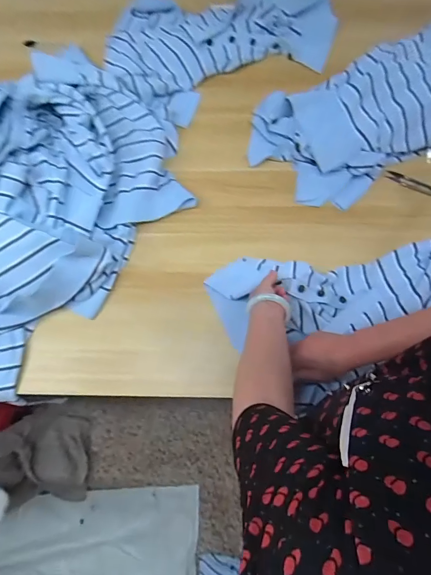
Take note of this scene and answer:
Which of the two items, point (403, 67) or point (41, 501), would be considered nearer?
point (403, 67)

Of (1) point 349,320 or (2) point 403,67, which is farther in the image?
(2) point 403,67

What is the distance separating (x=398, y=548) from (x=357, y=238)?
0.629 meters

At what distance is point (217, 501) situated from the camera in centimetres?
126.7

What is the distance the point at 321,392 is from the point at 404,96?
0.569 m

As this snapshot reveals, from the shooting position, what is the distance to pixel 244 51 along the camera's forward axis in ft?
2.641

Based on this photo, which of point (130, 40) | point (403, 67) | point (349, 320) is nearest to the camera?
point (349, 320)

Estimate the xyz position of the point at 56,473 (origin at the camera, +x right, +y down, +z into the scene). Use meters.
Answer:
(-0.539, 0.630, 1.261)

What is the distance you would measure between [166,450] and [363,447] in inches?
49.46

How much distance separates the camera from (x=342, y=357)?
501 millimetres

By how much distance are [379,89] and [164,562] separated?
4.907 ft

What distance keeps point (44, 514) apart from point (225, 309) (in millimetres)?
1138

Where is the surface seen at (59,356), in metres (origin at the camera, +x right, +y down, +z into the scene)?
(-0.287, 0.128, 0.683)

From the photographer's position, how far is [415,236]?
0.696 m

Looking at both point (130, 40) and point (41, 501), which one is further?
point (41, 501)

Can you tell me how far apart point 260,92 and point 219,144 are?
0.560ft

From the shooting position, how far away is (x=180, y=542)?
1253 millimetres

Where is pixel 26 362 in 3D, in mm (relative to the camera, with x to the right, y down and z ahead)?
(-343, 136, 674)

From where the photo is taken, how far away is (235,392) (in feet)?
1.366

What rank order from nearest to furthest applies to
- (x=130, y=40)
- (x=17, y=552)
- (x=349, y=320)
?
(x=349, y=320)
(x=130, y=40)
(x=17, y=552)

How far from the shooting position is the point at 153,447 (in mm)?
1329

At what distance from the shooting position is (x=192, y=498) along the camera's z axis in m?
1.273

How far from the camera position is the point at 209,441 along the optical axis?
132.1 centimetres
